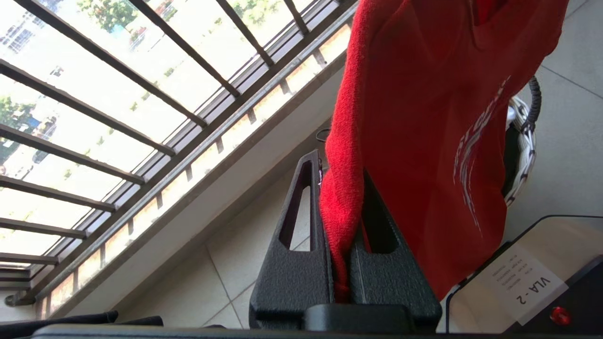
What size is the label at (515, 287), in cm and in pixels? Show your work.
True size: about 9.9 cm
Edge pixels: (499, 301), (542, 264)
Apparent size = sqrt((542 - 499)^2 + (301 - 264)^2) = 57 px
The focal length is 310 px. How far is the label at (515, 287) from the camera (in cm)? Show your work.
Depth = focal length * true size / apparent size = 310 * 9.9 / 57 = 53.8 cm
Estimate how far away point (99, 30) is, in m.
0.604
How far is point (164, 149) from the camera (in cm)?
85.7
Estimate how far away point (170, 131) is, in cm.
87.5
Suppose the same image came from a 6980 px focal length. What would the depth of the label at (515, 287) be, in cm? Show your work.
Depth = focal length * true size / apparent size = 6980 * 9.9 / 57 = 1212.3 cm
